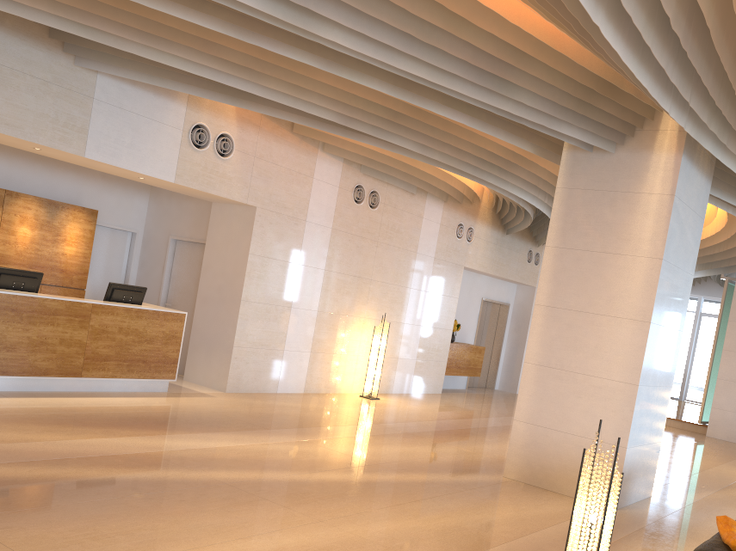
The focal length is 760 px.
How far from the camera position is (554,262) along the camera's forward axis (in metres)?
7.92

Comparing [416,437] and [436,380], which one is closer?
[416,437]

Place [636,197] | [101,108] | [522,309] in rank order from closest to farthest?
[636,197]
[101,108]
[522,309]

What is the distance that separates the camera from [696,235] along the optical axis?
8.10 meters

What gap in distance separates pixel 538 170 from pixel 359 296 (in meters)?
3.70

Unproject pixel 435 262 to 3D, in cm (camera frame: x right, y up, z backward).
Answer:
(127, 24, -1440)

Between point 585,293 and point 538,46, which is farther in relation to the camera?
point 585,293

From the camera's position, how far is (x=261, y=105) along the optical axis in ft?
29.6

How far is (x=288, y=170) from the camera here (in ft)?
36.4

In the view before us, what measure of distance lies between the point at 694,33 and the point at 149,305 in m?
7.54

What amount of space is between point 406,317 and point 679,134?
7268mm

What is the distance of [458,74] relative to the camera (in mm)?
6465

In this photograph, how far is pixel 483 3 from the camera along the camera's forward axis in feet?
19.0

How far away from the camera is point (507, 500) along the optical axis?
6.88m

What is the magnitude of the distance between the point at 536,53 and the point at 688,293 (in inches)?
134

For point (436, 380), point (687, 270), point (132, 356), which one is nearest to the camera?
point (687, 270)

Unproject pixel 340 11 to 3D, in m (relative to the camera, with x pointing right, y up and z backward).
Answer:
(-0.19, 1.93, -5.81)

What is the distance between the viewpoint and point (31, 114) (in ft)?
26.7

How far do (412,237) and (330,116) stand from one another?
530cm

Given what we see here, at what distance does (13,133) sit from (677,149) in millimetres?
6548

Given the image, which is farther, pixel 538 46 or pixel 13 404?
pixel 13 404

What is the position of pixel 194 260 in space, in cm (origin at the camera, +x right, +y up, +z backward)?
(-261, 22, -1178)

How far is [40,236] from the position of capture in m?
10.7
